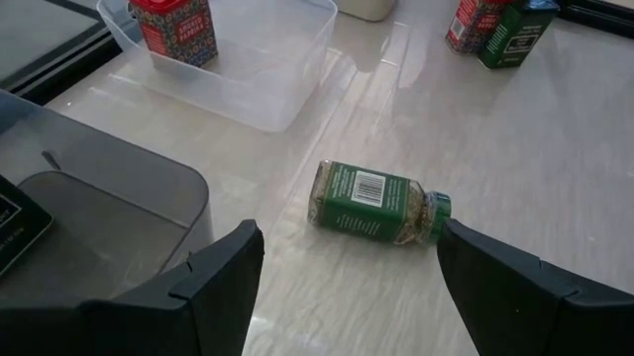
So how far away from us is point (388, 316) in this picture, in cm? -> 23.7 centimeters
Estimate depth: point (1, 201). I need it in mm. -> 206 millimeters
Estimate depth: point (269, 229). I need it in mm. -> 268 millimeters
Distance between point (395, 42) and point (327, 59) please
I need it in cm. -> 11.1 centimeters
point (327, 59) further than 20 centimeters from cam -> yes
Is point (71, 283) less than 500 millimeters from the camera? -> yes
